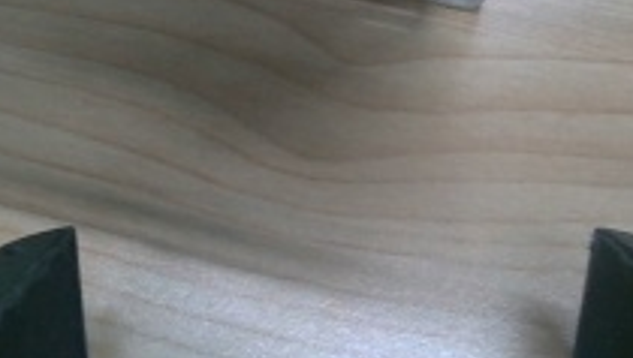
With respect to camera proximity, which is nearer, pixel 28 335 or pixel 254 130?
pixel 28 335

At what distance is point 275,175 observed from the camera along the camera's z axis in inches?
4.77

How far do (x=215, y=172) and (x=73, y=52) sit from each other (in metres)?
0.043

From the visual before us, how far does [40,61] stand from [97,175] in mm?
32

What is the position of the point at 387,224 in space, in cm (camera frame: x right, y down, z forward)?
(1.2, 0.8, 11.7)

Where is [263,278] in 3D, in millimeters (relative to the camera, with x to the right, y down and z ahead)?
(-9, 17, 110)

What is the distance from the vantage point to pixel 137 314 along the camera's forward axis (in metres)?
0.105

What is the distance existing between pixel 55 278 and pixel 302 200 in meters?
0.051

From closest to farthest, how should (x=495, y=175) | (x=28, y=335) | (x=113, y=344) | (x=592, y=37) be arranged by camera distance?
(x=28, y=335) → (x=113, y=344) → (x=495, y=175) → (x=592, y=37)

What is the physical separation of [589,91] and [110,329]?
0.336ft

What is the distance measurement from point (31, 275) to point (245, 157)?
0.183 feet

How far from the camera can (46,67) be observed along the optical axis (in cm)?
13.3

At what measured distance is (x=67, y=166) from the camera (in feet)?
0.394

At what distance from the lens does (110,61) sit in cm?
13.4

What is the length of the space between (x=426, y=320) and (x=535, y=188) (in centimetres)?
3.4

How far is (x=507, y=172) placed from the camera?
124 mm

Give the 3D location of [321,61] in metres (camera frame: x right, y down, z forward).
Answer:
(0.001, -0.024, 0.137)

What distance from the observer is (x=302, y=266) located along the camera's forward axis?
112mm

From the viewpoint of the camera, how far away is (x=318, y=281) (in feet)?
0.362

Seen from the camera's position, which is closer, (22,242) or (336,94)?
(22,242)

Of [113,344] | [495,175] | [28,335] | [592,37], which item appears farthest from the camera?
[592,37]

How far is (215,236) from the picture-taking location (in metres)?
0.114

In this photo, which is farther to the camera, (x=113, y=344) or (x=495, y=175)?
(x=495, y=175)
